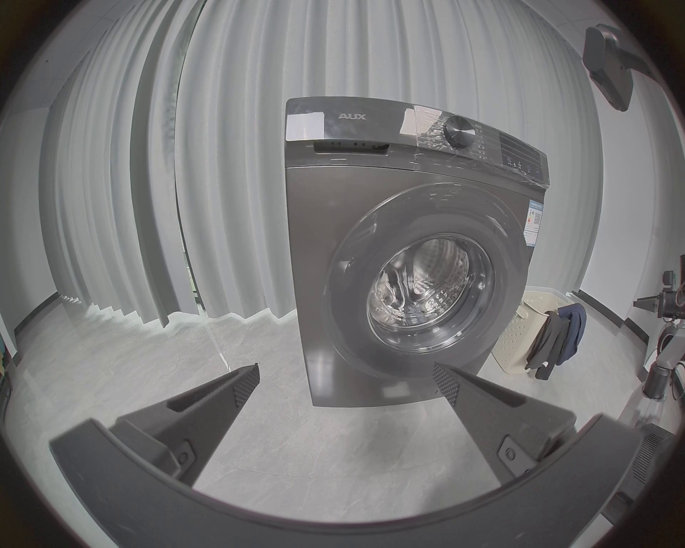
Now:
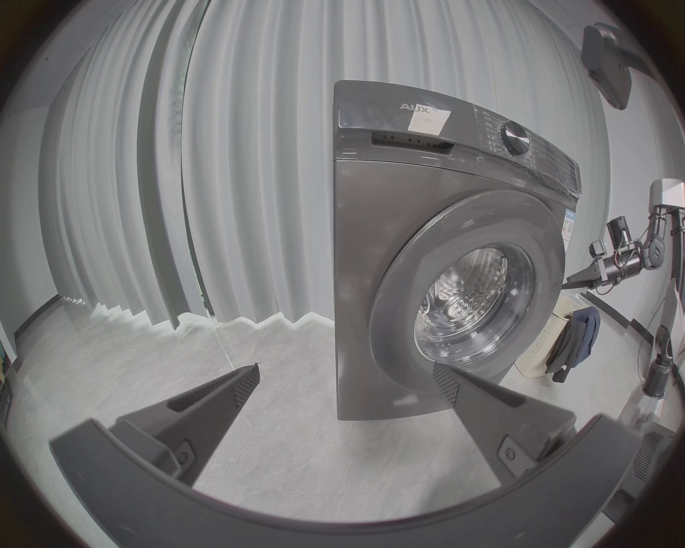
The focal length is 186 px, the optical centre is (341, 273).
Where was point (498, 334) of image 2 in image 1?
[460, 326]
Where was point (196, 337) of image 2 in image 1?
[187, 332]
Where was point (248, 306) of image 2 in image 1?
[236, 302]
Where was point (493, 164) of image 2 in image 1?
[439, 161]
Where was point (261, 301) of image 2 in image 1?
[249, 297]
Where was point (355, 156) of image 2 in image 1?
[303, 163]
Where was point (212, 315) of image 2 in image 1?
[203, 310]
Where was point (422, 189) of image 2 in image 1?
[364, 189]
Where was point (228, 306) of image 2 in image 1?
[218, 301]
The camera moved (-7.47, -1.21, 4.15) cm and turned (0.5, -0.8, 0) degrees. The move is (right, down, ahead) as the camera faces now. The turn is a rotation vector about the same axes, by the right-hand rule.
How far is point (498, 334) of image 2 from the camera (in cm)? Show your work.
Same point in image 1: (460, 326)
Lens distortion: too large to triangulate
Depth: about 36.3 cm
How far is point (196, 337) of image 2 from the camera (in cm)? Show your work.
Same point in image 1: (187, 332)
Lens distortion: too large to triangulate
Depth: about 82.2 cm
